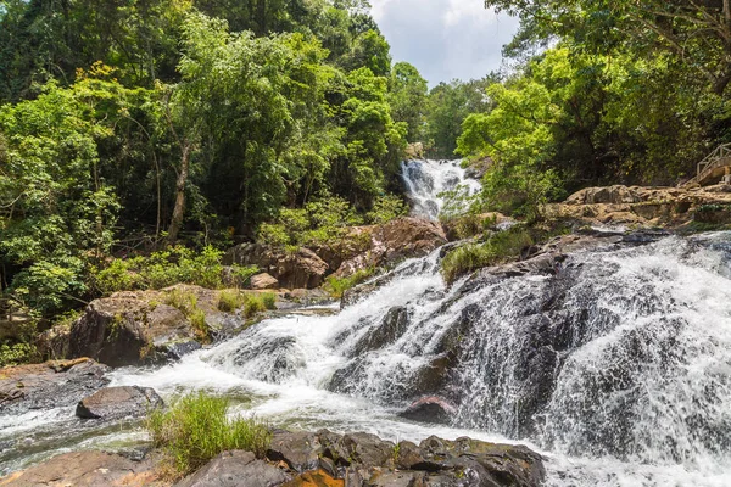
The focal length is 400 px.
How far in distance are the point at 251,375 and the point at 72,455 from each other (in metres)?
4.15

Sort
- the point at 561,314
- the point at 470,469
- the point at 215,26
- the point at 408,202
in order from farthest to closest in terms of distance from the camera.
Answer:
the point at 408,202 → the point at 215,26 → the point at 561,314 → the point at 470,469

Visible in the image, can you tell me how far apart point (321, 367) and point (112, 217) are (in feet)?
36.1

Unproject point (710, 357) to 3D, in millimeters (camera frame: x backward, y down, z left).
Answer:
(-4578, 1290, -3910)

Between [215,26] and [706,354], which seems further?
[215,26]

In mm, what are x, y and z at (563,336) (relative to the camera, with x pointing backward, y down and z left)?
(-5727, 1320, -2804)

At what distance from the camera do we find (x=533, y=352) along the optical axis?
569 cm

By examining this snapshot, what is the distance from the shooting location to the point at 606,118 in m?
14.8

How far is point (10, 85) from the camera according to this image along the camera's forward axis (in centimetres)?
2070

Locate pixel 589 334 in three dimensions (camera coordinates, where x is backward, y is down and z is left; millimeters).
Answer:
(-5578, 1252, -3084)

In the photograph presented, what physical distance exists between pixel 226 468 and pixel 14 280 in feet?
38.3

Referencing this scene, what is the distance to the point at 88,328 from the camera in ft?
32.3

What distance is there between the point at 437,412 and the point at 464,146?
17.5 m

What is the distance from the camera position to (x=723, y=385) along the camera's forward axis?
171 inches

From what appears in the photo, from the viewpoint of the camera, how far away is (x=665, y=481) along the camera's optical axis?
3754 millimetres

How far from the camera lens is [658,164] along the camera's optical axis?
1383 centimetres

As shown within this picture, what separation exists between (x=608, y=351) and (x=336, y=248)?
12154 mm

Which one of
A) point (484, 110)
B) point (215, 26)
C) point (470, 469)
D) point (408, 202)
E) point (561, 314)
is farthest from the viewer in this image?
point (484, 110)

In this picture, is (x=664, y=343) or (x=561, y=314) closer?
(x=664, y=343)

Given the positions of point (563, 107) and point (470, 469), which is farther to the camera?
point (563, 107)

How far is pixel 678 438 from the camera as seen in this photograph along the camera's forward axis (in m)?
4.18

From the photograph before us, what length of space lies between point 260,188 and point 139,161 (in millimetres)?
5308

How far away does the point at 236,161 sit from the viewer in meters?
18.2
